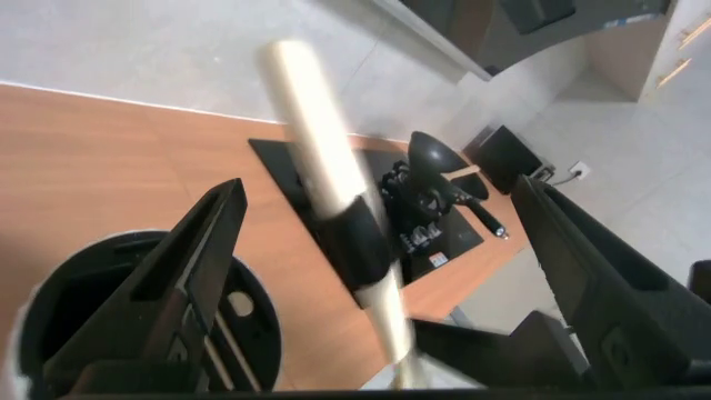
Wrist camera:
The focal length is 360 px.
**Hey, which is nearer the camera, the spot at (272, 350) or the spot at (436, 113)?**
spot at (272, 350)

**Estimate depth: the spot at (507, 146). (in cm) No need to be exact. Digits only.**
156

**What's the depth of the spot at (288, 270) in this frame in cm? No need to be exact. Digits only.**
55

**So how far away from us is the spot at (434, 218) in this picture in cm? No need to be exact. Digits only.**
89

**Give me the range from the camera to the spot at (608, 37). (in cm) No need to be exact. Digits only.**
121

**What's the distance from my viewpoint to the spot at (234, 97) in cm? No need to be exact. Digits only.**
73

